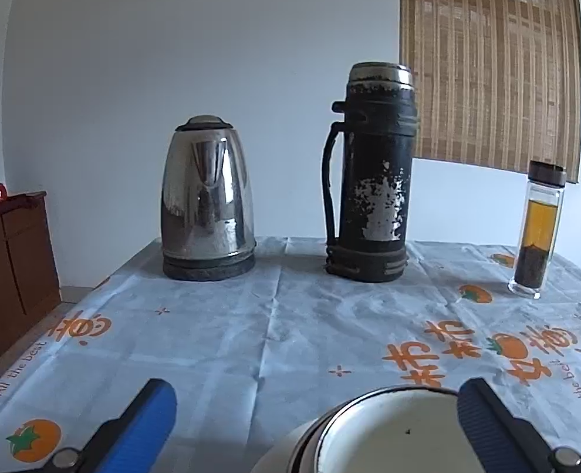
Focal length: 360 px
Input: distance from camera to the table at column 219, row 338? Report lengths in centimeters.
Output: 38.1
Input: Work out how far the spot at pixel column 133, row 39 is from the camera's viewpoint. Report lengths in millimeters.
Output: 1652
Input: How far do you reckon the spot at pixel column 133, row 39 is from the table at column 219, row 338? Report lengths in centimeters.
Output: 194.0
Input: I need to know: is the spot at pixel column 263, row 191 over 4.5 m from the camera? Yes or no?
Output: No
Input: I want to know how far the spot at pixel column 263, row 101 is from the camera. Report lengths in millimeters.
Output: 1709
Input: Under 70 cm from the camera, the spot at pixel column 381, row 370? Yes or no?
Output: Yes
